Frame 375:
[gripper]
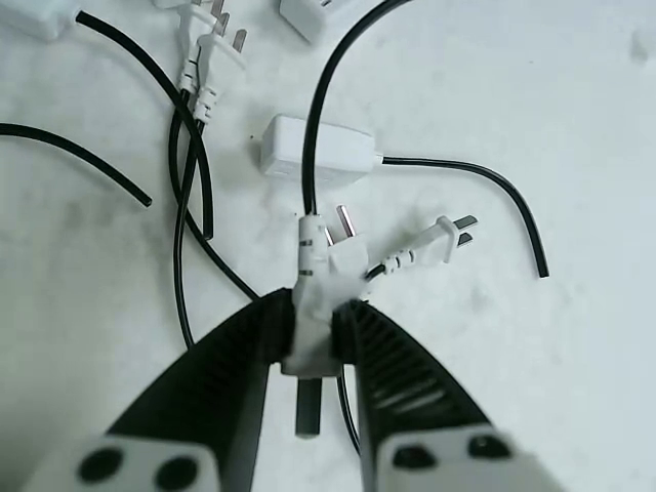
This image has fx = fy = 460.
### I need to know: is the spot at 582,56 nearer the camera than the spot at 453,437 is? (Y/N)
N

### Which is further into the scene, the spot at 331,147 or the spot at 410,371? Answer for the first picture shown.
the spot at 331,147

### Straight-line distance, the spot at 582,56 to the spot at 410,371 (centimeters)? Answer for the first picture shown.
roughly 27.5 centimetres

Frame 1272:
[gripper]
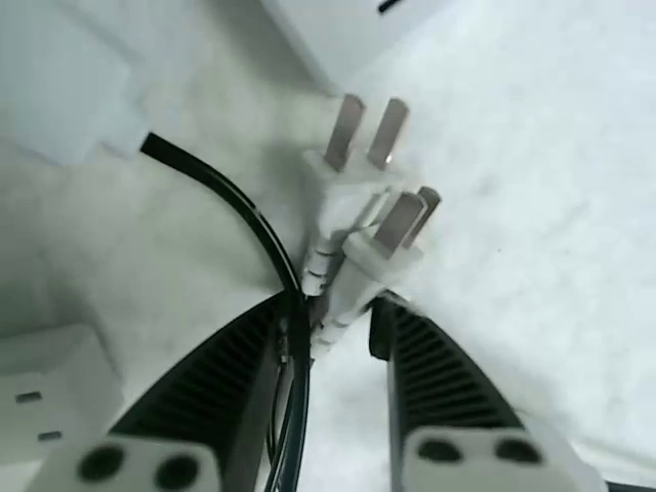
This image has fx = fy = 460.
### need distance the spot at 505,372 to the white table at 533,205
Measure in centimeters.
roughly 4.9 centimetres

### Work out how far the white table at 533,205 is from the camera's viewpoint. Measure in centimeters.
roughly 11.7 centimetres

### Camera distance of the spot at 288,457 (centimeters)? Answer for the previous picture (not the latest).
roughly 19.9 centimetres

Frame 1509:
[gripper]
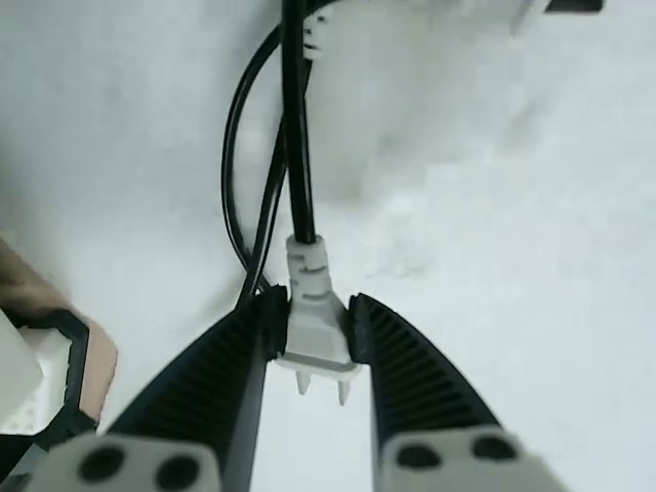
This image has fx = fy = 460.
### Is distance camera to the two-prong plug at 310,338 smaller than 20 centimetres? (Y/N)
Y

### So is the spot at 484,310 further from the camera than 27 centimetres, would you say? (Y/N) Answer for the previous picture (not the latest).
N

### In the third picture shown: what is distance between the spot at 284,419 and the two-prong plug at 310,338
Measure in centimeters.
roughly 9.7 centimetres

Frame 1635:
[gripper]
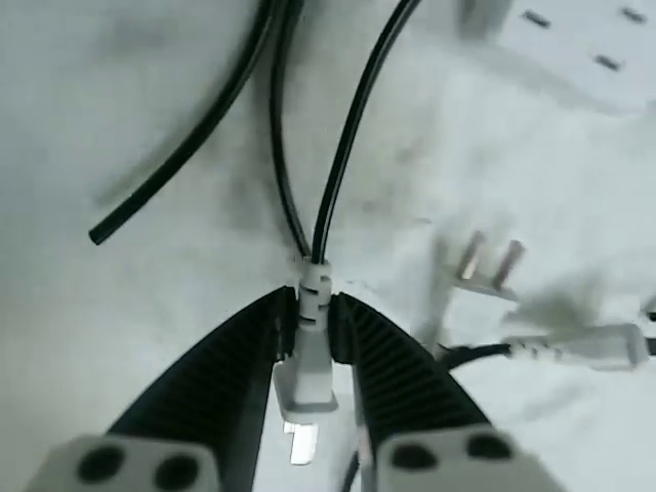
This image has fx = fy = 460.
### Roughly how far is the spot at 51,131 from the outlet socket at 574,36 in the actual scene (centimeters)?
roughly 13.3 centimetres

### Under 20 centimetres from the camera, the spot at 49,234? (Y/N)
Y

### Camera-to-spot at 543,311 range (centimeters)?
roughly 15.7 centimetres

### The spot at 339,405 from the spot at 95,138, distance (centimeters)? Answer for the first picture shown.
roughly 16.2 centimetres

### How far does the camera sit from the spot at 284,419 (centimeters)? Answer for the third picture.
roughly 20.6 centimetres

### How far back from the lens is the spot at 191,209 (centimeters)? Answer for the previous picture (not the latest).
roughly 15.8 centimetres

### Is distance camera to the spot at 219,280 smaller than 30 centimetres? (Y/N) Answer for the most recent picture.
Y

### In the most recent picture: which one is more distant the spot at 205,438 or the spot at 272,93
the spot at 272,93

